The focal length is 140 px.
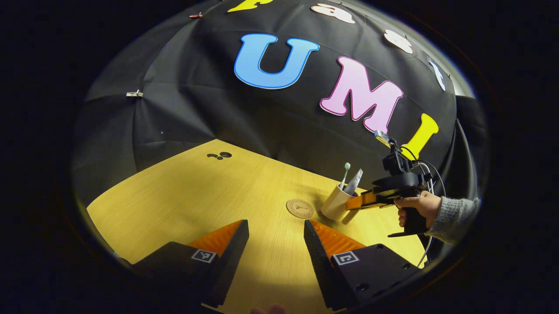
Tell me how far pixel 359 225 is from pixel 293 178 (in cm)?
33.3

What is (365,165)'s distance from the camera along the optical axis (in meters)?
0.592

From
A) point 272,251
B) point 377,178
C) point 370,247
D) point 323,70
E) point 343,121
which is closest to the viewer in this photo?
point 370,247

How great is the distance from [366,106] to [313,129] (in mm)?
264

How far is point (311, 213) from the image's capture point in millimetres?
380

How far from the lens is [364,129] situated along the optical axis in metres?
0.506

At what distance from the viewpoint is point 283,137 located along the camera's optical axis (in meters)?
0.596

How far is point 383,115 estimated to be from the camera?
1.504 feet

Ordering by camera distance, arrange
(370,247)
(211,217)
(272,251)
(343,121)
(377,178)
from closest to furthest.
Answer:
(370,247) < (272,251) < (211,217) < (343,121) < (377,178)

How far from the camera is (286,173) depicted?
0.580 metres

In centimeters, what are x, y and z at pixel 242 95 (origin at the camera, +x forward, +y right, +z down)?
(50.0, -14.0, -30.0)

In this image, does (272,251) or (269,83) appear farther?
(269,83)

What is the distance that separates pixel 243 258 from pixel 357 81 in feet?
2.357

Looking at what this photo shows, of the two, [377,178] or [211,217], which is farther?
[377,178]

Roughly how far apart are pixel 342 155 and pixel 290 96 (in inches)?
14.57

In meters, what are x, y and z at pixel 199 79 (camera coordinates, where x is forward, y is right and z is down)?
(0.453, -0.345, -0.411)

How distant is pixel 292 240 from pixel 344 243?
21.3cm

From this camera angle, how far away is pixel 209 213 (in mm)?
263

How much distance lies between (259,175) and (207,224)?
11.44 inches

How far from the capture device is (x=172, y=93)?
0.449 m

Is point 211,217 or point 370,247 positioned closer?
point 370,247

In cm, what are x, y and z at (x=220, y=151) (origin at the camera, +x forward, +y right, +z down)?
(56.0, -24.2, -4.6)

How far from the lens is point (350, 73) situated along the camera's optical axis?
0.399m
